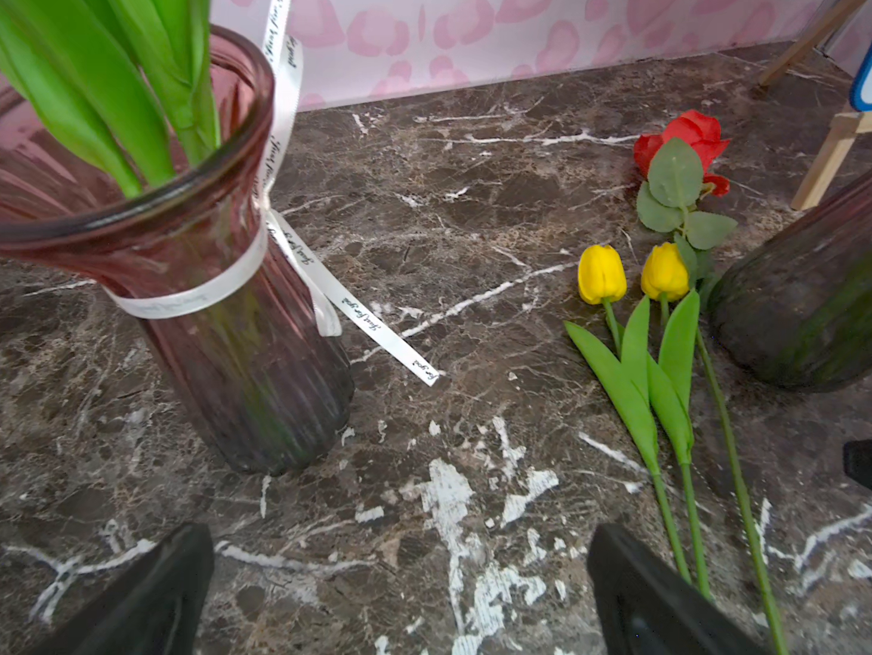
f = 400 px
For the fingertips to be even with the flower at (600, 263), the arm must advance 0.237m.
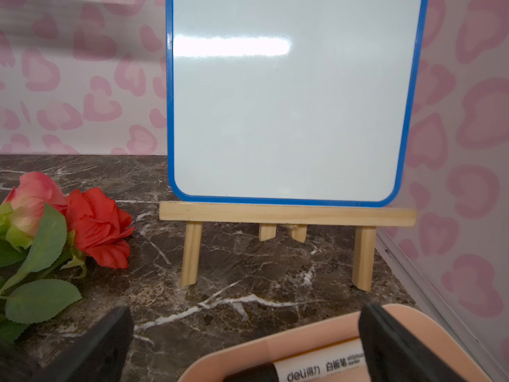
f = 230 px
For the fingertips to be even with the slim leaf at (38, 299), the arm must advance 0.074m.
